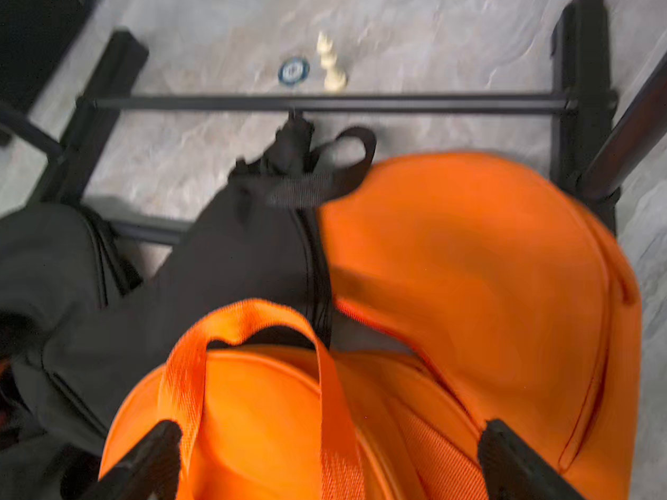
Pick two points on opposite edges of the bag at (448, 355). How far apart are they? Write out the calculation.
Actual size ≈ 26.5 cm
Opposite edges: (170, 355), (639, 355)
Apparent size = 639 - 170 = 469 px
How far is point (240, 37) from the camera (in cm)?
49.1
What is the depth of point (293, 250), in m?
0.28
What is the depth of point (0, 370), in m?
0.31
